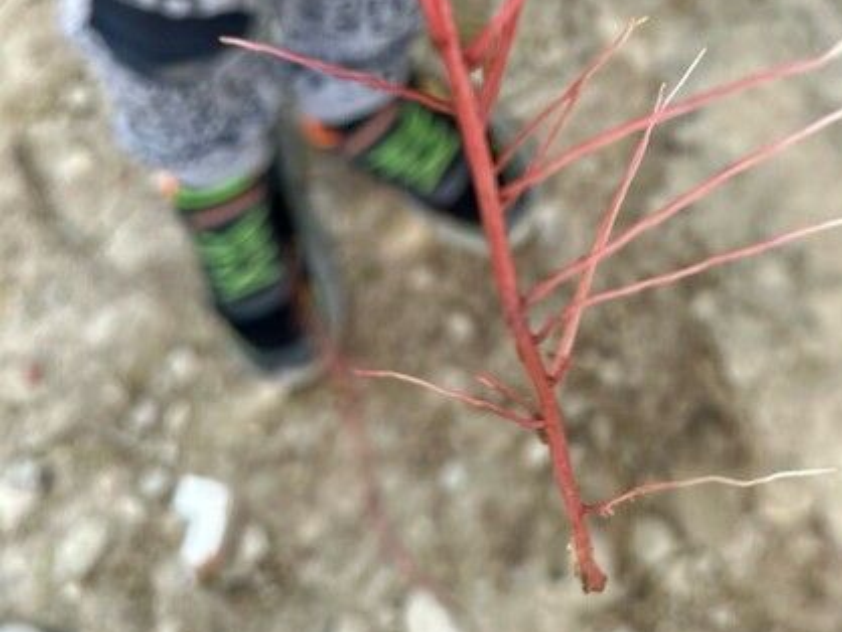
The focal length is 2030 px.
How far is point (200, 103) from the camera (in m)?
1.216
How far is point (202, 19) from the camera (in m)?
1.134
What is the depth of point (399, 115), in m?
1.447
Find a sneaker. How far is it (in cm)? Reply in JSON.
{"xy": [266, 268], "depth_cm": 139.2}
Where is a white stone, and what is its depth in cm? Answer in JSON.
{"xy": [202, 522], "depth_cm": 138.3}
